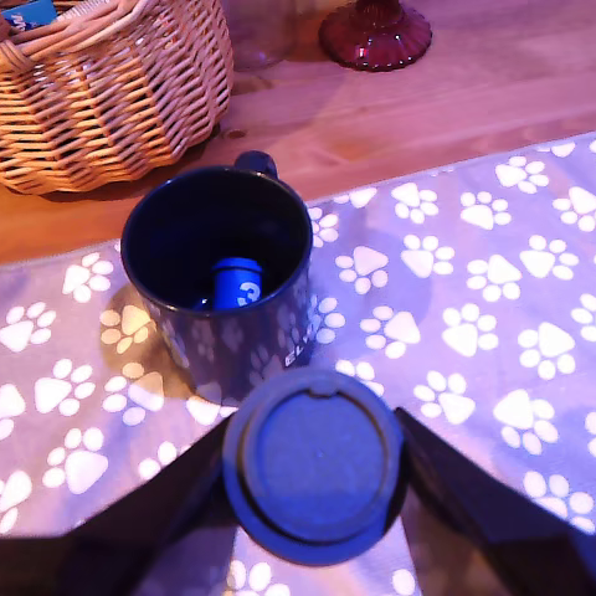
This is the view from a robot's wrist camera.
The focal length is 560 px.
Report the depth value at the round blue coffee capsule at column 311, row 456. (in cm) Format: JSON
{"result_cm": 10.3}
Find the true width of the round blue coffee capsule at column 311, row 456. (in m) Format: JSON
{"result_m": 0.035}
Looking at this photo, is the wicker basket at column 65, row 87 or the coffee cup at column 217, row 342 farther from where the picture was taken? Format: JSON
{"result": "wicker basket"}
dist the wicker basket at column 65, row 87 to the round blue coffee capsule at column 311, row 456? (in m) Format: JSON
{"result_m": 0.271}
